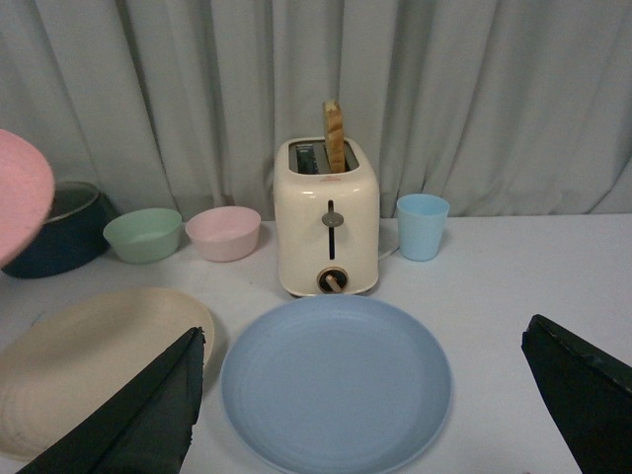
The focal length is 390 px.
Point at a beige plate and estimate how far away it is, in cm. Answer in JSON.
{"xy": [89, 360], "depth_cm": 42.6}
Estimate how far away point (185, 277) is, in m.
0.568
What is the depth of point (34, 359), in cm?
42.2
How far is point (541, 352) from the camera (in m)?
0.090
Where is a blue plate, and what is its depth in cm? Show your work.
Location: (337, 379)
Endpoints: (221, 384), (451, 384)
Size in the image = 451 − 221 = 230 px
Actual size ≈ 21.8 cm
Distance from the camera = focal length × actual size / size in the image = 390 × 21.8 / 230 = 37.0 cm
